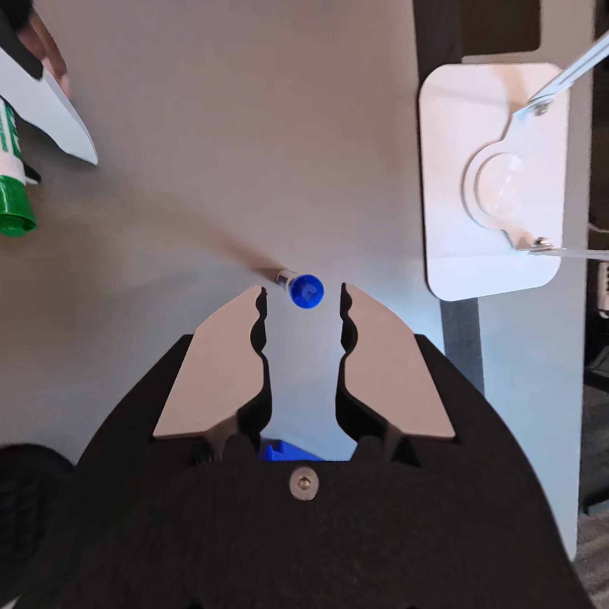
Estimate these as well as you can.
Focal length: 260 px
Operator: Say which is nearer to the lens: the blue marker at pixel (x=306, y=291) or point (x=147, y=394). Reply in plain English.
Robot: That's point (x=147, y=394).
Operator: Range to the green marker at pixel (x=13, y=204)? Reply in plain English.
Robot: Looks like 5.0 inches.
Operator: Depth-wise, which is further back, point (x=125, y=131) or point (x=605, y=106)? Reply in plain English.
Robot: Point (x=605, y=106) lies farther out.
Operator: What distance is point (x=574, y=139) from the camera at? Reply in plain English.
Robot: 10.9 inches from the camera.
